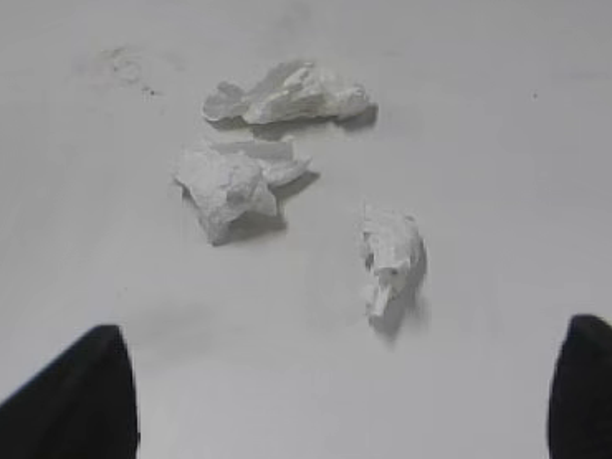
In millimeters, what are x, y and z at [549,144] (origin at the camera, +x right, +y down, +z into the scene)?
(132, -46, 431)

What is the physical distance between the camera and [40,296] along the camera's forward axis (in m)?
0.39

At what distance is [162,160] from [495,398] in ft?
0.70

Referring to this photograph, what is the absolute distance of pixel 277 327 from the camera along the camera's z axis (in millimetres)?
374

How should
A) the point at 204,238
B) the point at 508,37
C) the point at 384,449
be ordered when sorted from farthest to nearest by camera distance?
1. the point at 508,37
2. the point at 204,238
3. the point at 384,449

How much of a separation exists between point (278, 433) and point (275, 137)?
17.0 cm

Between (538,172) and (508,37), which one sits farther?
(508,37)

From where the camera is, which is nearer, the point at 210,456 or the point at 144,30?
the point at 210,456

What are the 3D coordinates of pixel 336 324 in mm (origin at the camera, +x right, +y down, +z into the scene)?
(14, 44, 373)

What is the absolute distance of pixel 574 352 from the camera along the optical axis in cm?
10.8

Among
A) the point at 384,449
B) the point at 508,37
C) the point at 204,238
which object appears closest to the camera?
the point at 384,449

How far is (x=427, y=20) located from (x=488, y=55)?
0.05m

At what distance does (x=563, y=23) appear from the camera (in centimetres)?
48.9

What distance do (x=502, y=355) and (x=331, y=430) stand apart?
0.08 metres

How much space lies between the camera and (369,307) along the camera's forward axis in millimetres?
368

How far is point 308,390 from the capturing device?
35.4 centimetres

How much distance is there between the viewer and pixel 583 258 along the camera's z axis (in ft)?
1.27

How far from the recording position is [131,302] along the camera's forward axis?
0.39 meters

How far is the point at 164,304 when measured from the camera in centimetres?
38.4

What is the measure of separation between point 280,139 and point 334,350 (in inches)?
5.25

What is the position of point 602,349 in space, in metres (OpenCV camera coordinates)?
(0.039, 0.016, 0.105)

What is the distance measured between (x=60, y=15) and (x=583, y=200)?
1.096 feet
